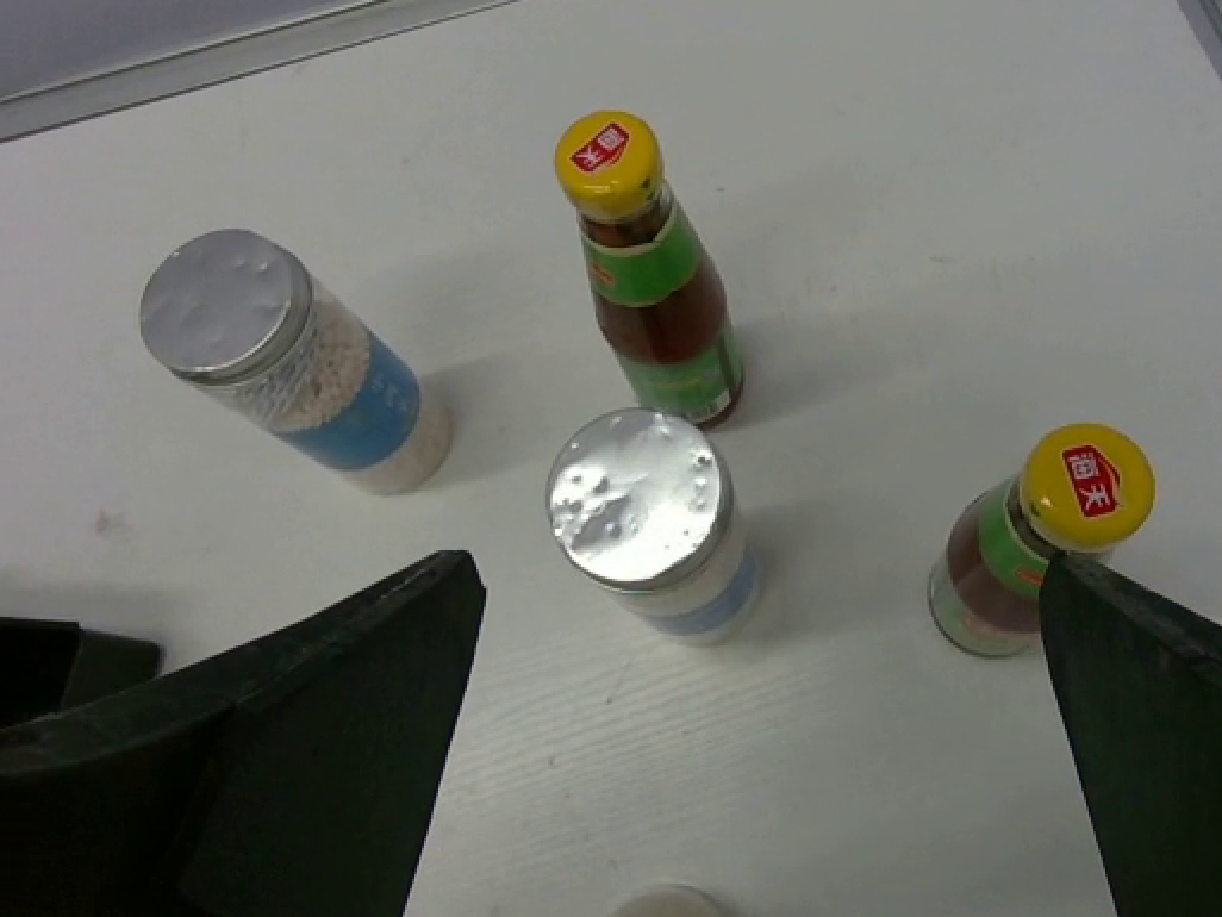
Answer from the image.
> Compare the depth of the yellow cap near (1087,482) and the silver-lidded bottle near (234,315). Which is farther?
The silver-lidded bottle
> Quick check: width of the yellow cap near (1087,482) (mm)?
32 mm
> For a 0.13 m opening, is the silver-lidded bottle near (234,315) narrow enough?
Yes
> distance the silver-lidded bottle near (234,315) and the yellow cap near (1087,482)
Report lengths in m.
0.284 m
